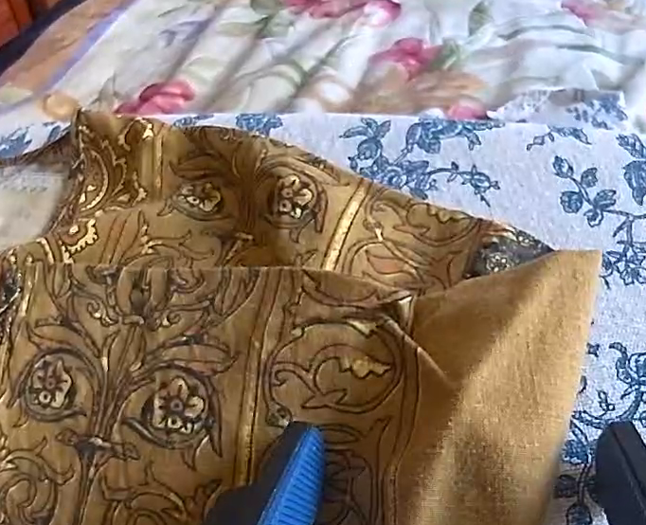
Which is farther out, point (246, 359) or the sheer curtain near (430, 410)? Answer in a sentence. This photo doesn't show any sheer curtain.
